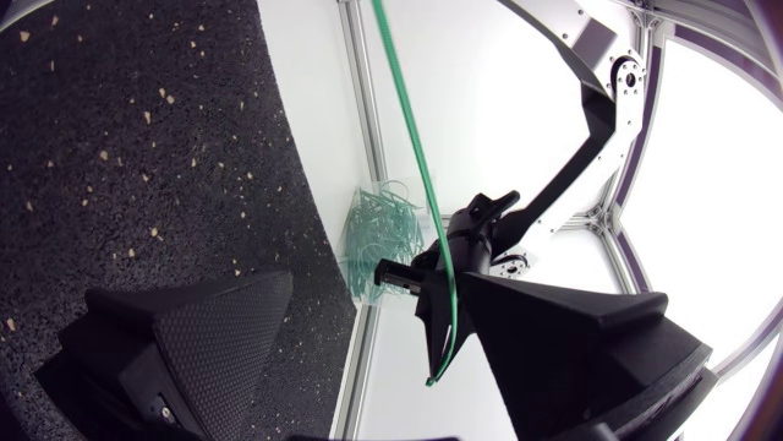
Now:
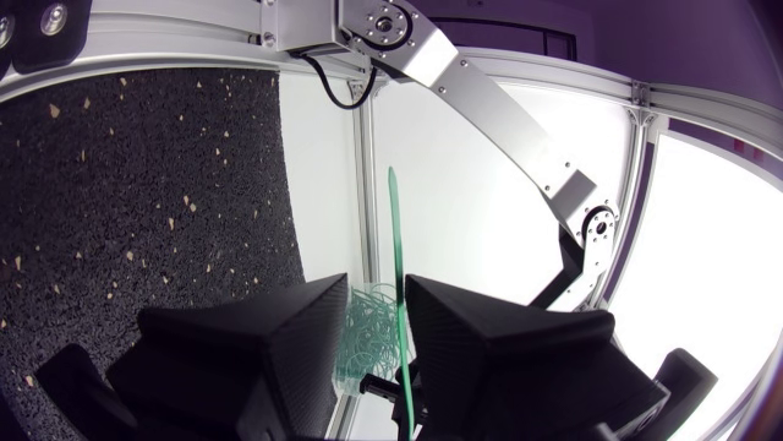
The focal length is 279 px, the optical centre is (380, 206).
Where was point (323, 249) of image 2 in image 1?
[324, 147]
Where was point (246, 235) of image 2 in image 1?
[233, 127]
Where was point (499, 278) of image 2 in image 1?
[510, 174]
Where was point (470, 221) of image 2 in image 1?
[475, 113]
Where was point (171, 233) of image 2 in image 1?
[149, 127]
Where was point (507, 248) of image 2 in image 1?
[515, 141]
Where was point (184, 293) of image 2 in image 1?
[167, 191]
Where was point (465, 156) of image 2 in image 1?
[463, 47]
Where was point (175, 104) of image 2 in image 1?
[144, 5]
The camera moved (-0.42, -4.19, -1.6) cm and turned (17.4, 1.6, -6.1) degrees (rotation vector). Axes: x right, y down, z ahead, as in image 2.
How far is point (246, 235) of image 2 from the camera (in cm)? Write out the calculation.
In image 1: (233, 127)
Lens distortion: too large to triangulate
Estimated depth ≈ 22.8 cm
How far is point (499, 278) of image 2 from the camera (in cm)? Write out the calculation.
In image 1: (510, 174)
Lens distortion: too large to triangulate
Estimated depth ≈ 75.6 cm
